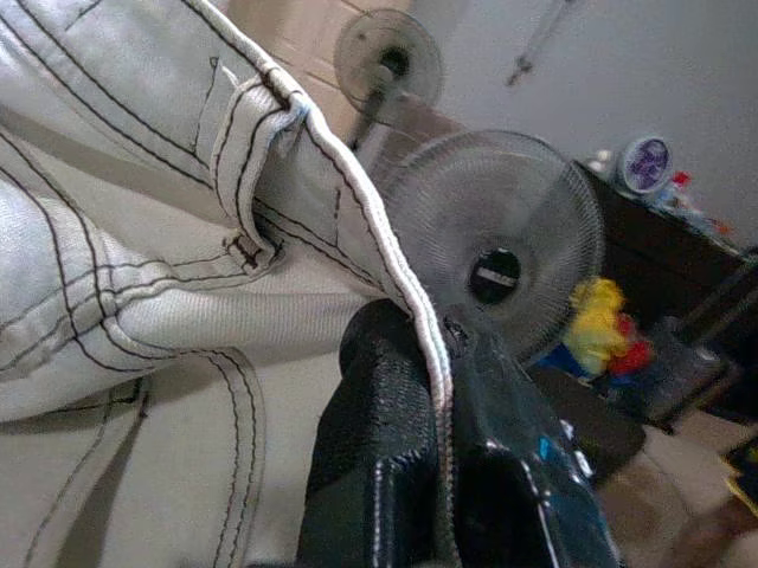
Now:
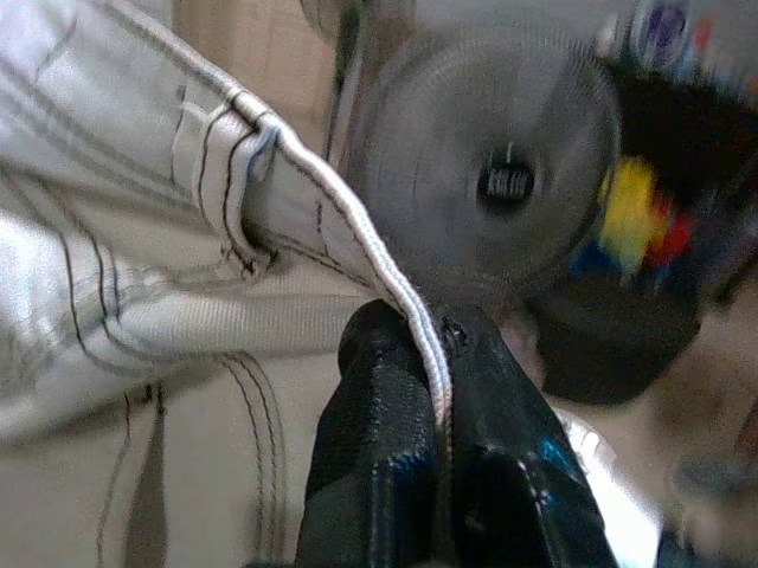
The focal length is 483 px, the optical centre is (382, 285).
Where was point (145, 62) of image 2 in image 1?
moved
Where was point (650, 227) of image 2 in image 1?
[617, 336]
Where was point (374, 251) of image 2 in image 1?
moved
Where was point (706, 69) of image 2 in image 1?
[683, 202]
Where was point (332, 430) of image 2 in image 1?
on the gripper
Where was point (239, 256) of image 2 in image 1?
on the gripper
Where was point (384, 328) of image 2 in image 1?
on the gripper
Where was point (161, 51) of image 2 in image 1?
moved
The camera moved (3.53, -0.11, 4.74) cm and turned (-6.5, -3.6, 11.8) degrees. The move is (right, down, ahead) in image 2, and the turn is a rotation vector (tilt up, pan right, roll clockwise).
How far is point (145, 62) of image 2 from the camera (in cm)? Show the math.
Match in image 1: it moved, so can't triangulate
Estimated depth ~ 9.2 cm
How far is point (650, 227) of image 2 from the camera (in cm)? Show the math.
Match in image 1: (617, 336)
Lens distortion: small
Corrected for the turn = (617, 336) rotated by (6.5, 3.6, -11.8) degrees = (656, 228)
Shift in x = 656 - 650 = 6 px, too small to triangulate
Estimated depth ~ 108.0 cm
